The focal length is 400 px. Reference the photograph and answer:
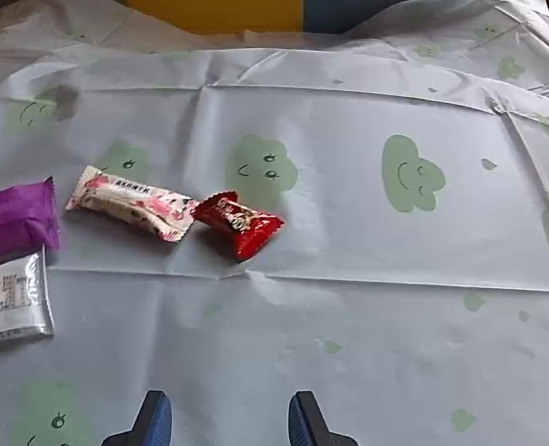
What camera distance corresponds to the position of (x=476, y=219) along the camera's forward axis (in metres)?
0.227

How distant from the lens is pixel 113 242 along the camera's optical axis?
0.690 ft

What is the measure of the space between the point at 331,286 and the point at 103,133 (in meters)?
0.194

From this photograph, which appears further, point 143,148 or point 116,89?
point 116,89

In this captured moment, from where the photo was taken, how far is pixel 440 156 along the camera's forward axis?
0.850 feet

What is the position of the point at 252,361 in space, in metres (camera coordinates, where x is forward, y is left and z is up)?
(0.171, 0.010, -0.062)

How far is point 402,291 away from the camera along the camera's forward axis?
195 millimetres

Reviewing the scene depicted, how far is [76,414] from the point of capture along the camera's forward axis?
149mm

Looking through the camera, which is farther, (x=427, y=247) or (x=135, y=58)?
(x=135, y=58)

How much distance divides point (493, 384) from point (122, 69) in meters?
0.364

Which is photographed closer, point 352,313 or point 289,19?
point 352,313

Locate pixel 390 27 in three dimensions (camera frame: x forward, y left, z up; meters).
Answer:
(0.690, -0.231, 0.388)

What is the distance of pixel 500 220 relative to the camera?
0.227 meters

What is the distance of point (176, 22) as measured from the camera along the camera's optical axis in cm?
77.1

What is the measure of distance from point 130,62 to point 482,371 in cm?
36.5

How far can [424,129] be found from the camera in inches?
10.86

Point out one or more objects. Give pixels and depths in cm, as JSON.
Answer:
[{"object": "purple foil snack packet", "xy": [12, 220], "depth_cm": 18.7}, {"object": "desk", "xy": [367, 297], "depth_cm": 19.3}]

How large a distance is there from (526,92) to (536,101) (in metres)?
0.015
